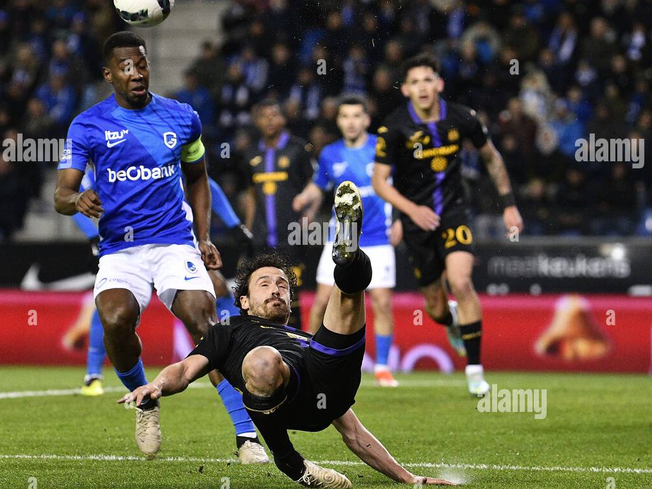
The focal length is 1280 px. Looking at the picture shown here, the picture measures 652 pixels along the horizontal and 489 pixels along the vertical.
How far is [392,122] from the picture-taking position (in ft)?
34.5

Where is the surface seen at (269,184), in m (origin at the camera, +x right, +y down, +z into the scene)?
(-0.56, -0.60, 12.77)

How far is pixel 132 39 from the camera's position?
24.0 feet

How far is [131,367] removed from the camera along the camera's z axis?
742 centimetres

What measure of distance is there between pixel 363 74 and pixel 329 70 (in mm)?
575

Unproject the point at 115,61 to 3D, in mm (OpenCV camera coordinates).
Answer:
(-1208, -1053, 7366)

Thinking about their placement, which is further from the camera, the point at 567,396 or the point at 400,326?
the point at 400,326

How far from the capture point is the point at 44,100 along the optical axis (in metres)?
17.6

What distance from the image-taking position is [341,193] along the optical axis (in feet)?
18.3

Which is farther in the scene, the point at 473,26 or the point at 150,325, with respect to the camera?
the point at 473,26

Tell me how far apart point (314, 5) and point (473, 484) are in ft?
38.4

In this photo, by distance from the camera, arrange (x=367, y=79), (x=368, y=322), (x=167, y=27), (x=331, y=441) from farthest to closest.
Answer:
1. (x=167, y=27)
2. (x=367, y=79)
3. (x=368, y=322)
4. (x=331, y=441)

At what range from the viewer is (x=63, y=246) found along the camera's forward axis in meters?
15.0

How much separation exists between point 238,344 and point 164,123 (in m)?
2.01

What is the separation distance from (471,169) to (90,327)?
5.86 metres

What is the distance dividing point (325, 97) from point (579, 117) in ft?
10.5

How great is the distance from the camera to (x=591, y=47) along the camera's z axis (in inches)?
660

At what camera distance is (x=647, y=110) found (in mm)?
16181

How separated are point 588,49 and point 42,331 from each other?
25.8 ft

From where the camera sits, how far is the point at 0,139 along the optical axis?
1739 cm

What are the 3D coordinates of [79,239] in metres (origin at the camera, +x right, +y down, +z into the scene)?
(-2.89, -0.06, 15.03)

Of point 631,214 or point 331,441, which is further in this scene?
point 631,214

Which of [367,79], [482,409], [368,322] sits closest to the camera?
[482,409]
